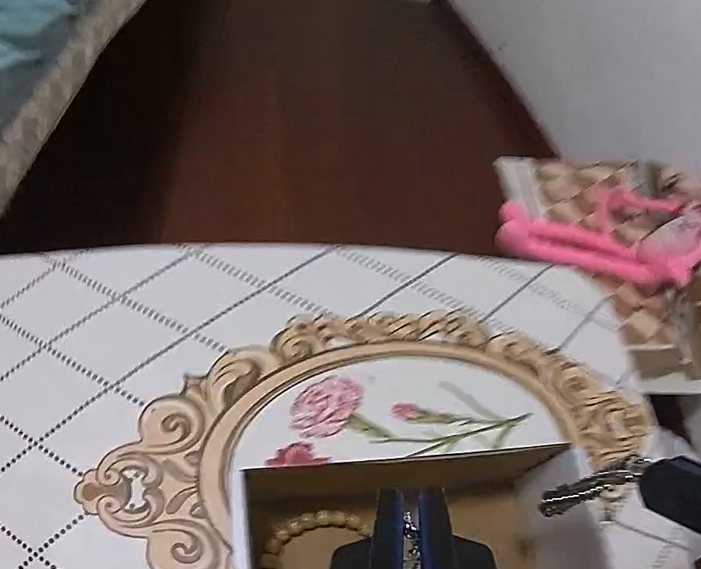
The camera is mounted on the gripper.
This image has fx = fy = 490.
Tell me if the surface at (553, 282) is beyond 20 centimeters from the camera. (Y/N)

Y

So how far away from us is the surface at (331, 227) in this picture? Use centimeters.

101.7 centimeters

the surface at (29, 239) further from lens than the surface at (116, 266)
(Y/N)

Y

